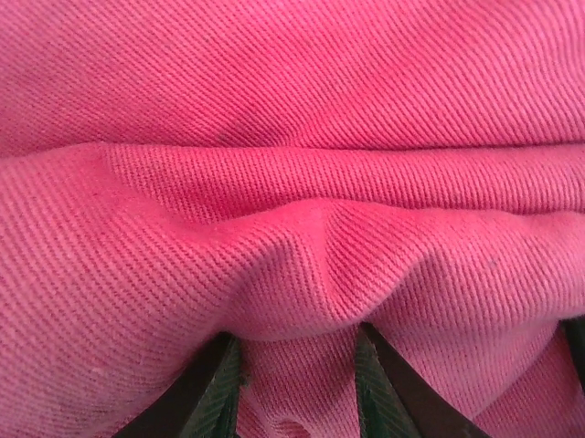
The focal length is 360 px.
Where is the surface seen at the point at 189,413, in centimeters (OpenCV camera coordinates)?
(-1.6, 3.0, 5.6)

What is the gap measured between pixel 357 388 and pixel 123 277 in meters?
0.062

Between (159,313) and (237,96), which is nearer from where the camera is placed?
(159,313)

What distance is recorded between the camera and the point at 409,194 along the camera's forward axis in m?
0.092

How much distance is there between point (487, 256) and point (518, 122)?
0.129ft

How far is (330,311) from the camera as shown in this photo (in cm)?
7.5

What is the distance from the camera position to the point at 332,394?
0.097 metres

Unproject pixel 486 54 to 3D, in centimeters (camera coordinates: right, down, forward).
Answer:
(4.9, -4.2, 8.9)

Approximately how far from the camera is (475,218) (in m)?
0.084

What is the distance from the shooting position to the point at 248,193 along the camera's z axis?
89 mm

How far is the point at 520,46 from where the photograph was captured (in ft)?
0.289

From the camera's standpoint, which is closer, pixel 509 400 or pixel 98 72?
pixel 98 72

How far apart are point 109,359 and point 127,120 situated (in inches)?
2.24

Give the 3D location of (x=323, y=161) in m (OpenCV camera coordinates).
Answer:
(0.008, -0.016, 0.092)

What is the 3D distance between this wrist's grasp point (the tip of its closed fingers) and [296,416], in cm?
2.0

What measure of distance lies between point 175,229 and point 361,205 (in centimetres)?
4.3

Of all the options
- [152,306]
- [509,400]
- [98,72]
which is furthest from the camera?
[509,400]

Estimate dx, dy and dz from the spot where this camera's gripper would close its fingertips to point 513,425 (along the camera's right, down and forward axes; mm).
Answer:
(68, 31, 16)

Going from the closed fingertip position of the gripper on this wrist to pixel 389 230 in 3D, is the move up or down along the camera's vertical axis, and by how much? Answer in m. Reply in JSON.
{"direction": "up", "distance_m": 0.031}

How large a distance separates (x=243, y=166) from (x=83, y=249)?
4.0cm

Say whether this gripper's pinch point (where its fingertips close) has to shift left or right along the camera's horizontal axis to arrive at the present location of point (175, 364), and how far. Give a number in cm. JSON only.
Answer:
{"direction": "left", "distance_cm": 2.7}

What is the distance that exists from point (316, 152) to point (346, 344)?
51 millimetres

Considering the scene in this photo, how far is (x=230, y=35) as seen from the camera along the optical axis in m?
0.090

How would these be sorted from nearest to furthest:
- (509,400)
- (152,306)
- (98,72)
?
(152,306) → (98,72) → (509,400)

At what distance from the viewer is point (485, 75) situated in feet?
0.296

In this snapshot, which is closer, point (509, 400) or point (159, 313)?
point (159, 313)

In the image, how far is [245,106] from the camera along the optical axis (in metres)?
0.091
